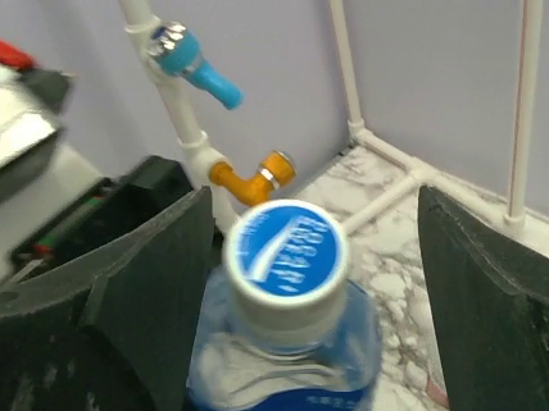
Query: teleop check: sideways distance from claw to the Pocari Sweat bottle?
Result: Left: 0.7 cm
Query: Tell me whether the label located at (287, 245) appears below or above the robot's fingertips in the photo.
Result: Below
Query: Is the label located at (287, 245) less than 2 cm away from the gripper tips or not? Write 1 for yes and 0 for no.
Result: 0
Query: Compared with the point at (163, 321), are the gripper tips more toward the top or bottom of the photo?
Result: Top
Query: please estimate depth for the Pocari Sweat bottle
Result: 13.3 cm
